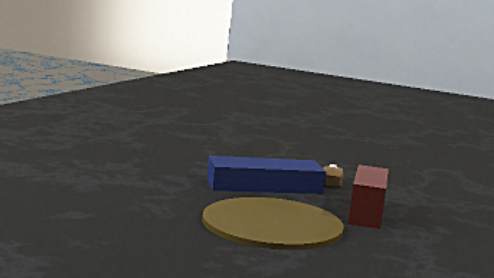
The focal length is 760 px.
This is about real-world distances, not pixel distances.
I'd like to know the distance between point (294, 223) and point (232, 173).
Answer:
9.1 cm
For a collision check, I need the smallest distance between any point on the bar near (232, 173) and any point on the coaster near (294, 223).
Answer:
2.6 cm
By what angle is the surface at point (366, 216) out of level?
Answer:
90 deg
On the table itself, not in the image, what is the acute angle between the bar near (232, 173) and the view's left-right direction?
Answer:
11 deg
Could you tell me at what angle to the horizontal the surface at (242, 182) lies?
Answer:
90 deg
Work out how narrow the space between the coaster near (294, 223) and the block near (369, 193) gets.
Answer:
0.7 cm
